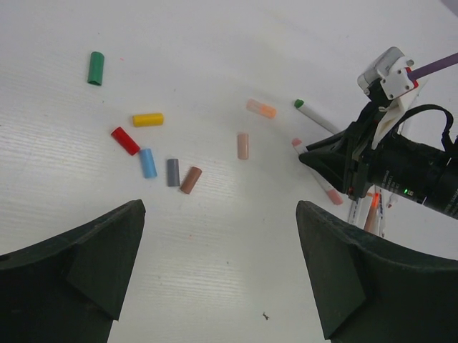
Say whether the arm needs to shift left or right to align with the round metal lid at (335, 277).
not found
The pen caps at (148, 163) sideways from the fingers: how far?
left: 8.0 centimeters
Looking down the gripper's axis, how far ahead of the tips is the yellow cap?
14.9 centimeters
